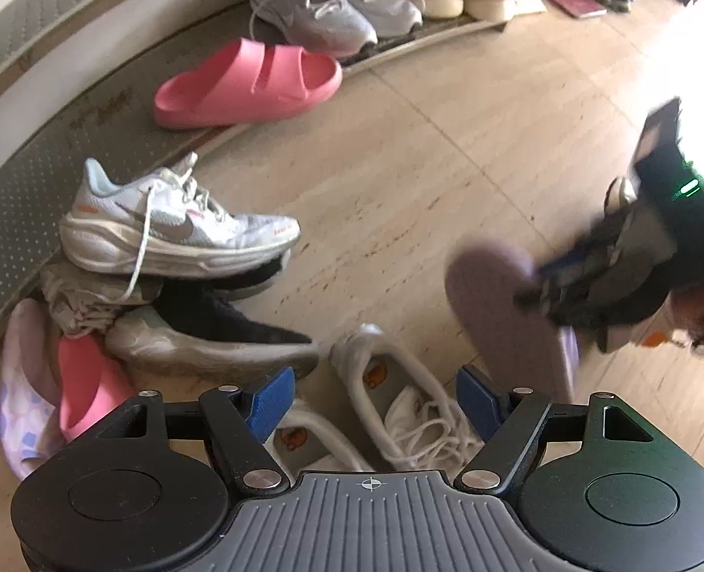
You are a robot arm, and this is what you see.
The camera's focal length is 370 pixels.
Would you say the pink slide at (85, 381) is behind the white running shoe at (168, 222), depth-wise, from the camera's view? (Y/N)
Y
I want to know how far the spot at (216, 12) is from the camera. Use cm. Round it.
About 51 centimetres
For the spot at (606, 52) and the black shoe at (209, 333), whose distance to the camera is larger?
The spot at (606, 52)
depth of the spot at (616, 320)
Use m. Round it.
About 0.17 metres
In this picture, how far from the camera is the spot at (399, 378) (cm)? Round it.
About 33 centimetres
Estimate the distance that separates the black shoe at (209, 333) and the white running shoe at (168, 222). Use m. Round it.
About 0.11 metres
